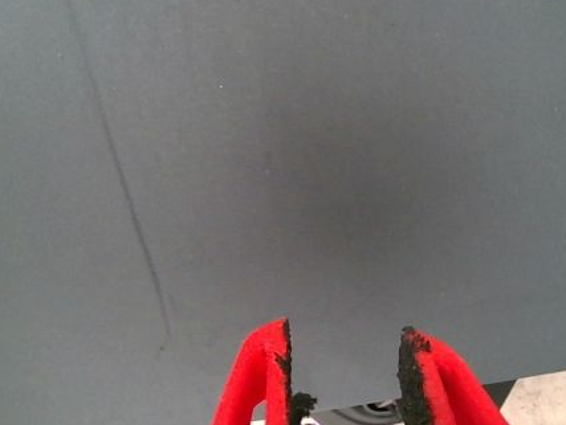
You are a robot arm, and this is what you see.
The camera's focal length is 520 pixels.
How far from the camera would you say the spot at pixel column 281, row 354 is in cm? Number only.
8.4
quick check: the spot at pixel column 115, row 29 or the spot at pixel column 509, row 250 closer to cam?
spot at pixel column 115, row 29
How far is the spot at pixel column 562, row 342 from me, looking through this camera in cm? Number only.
31.3
